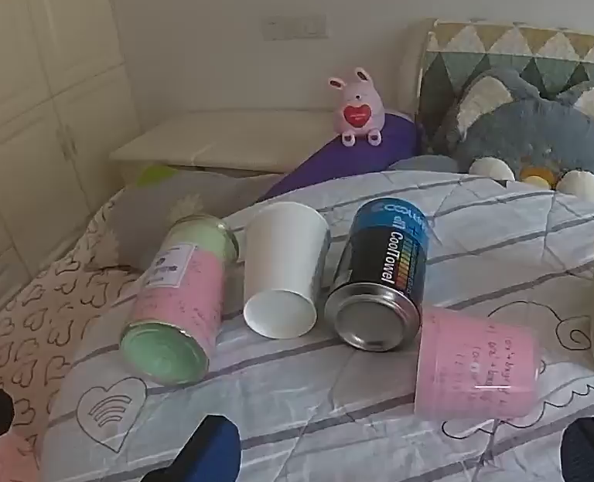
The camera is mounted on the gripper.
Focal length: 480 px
Using depth, how far is point column 254, row 455 from point column 401, row 93 in centimeters? Round it.
101cm
For this image, is point column 590, row 231 less than 90cm away from the camera?
yes
What's the depth of point column 354, row 435 in this frame in centimeters? Round it.
27cm
I'd like the distance from the camera to point column 254, row 455. Measure in centimeters. Round it.
27cm
Distance of point column 401, row 93 from the lens in centimeters? Round it.
111cm
How far off is point column 237, row 387 from whoever took this picture in centimeters? Round it.
32cm
What's the depth to point column 513, row 307 in centimeters? Round it.
32cm
